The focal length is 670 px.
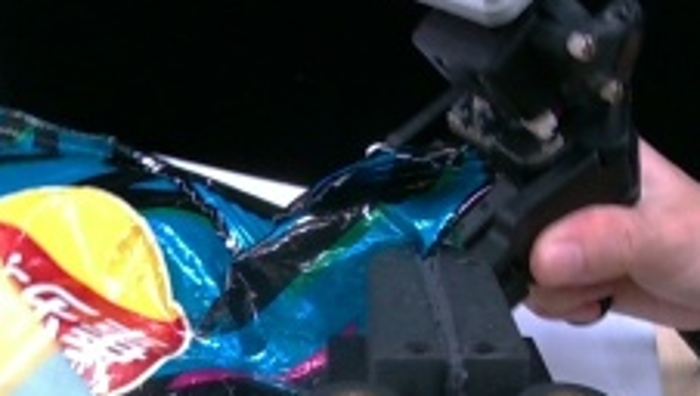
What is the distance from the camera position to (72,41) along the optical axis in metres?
1.32

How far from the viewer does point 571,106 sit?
204 millimetres

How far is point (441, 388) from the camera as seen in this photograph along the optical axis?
0.267ft

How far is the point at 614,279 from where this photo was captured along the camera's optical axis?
235 mm

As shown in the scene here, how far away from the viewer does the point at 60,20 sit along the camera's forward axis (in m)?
1.30

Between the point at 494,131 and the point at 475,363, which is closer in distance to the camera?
the point at 475,363

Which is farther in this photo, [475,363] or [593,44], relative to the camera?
[593,44]

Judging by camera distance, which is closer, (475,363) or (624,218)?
(475,363)

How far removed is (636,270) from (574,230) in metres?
0.04

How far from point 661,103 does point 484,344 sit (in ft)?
3.88

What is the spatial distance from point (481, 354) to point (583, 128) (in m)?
0.14

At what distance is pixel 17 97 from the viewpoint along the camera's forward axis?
1416mm

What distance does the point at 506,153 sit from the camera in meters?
0.22

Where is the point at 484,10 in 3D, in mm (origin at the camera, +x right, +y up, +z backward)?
(38, 52, -194)

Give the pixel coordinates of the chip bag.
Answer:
(168, 270)

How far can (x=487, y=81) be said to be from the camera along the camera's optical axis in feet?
0.68

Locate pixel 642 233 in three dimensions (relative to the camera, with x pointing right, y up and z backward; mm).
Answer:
(94, -12, -215)

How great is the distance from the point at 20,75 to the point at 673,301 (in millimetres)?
1417
